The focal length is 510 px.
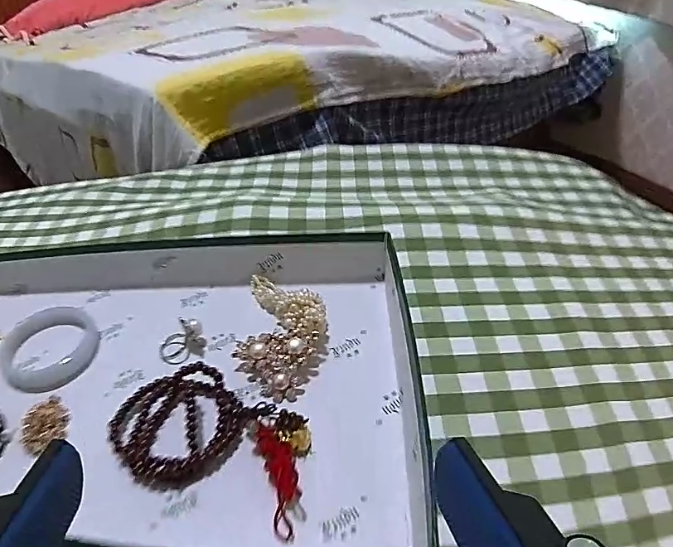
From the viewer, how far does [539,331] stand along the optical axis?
0.989 feet

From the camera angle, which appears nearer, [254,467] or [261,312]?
[254,467]

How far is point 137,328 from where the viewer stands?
0.304 meters

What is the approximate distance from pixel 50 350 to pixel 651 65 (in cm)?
170.0

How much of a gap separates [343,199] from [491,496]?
0.384 metres

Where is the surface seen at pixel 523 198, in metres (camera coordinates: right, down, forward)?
(0.181, -0.073, 0.467)

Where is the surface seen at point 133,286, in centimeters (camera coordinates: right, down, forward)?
(-14.1, 0.8, 33.7)

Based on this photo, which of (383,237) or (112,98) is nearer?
(383,237)

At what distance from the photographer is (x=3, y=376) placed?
268 millimetres

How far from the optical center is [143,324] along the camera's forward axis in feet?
1.009

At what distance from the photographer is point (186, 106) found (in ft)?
1.860

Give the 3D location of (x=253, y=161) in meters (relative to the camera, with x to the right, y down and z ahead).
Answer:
(-0.088, -0.122, 0.541)

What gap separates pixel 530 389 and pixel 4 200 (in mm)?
607

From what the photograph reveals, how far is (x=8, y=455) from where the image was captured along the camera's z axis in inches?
8.67

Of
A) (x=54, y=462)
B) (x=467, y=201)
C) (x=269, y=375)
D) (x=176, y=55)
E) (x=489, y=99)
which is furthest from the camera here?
(x=489, y=99)

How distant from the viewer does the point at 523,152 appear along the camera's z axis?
21.79 inches

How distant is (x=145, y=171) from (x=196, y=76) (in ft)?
0.454

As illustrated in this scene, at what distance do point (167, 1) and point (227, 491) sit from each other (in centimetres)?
214.9

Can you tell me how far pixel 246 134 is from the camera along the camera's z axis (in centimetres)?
63.8

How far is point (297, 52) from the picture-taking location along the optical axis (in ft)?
2.188

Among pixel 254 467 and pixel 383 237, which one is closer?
pixel 254 467

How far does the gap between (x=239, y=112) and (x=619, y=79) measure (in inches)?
54.00

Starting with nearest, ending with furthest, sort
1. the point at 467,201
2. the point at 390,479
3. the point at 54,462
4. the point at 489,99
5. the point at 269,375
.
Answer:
the point at 54,462 → the point at 390,479 → the point at 269,375 → the point at 467,201 → the point at 489,99
